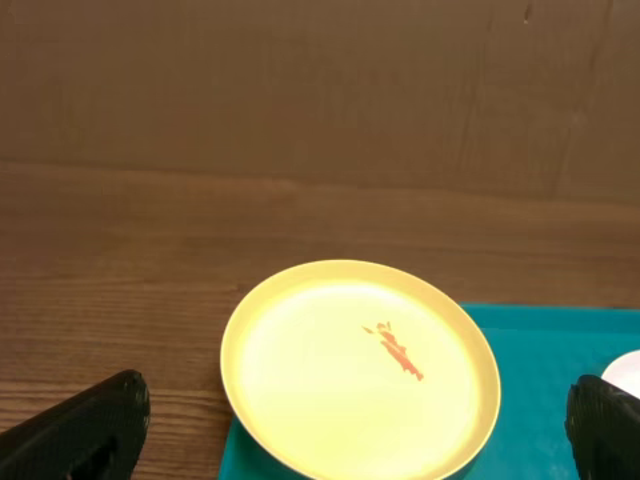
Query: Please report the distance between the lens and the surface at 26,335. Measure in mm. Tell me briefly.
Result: Seen from the camera, the surface at 26,335 lies at a depth of 347 mm.
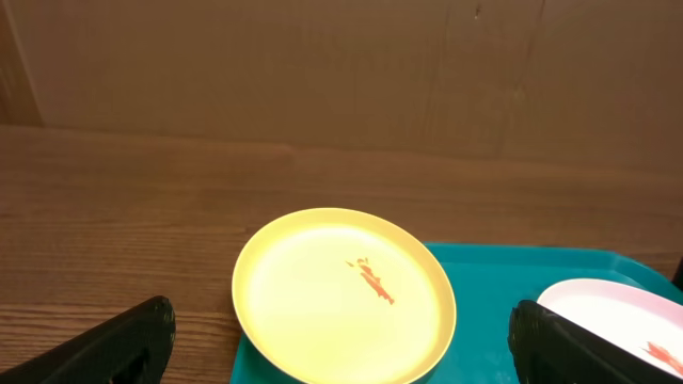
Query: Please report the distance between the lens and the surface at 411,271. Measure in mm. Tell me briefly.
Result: Seen from the camera, the surface at 411,271 lies at a depth of 327 mm.
